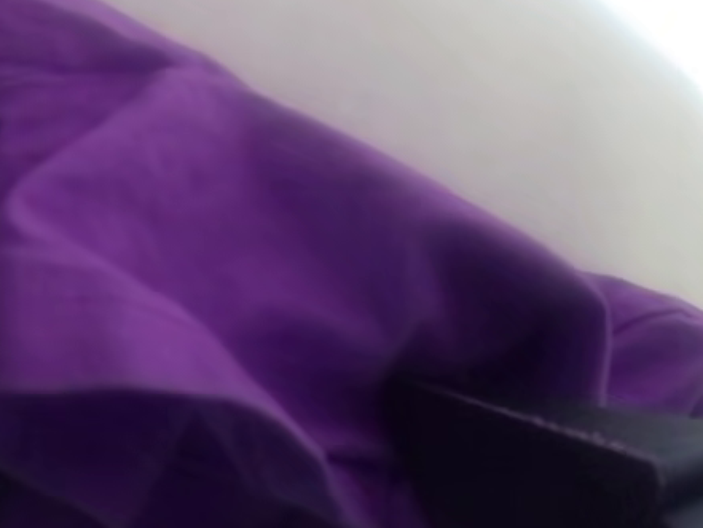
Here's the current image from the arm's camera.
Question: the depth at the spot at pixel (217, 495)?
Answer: 8.5 centimeters

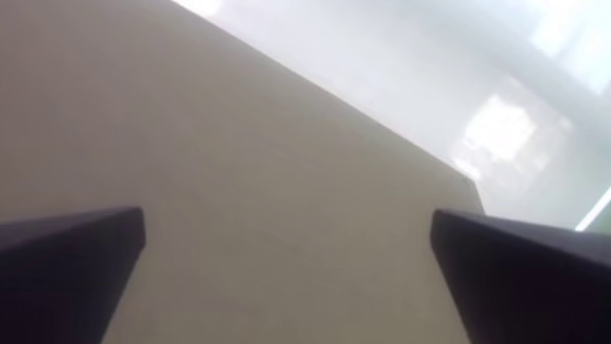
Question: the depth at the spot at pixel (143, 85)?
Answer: 35.8 centimeters

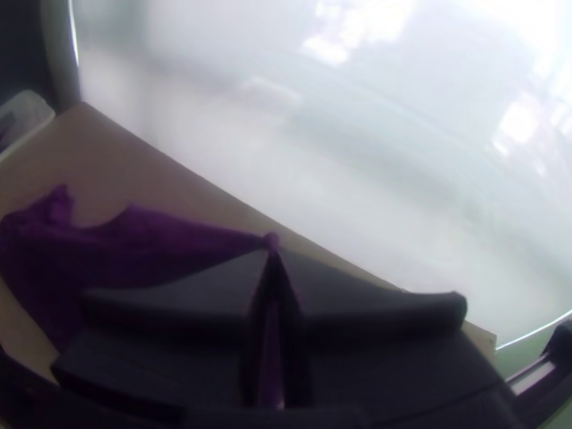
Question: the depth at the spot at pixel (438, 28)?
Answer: 25.9 centimeters

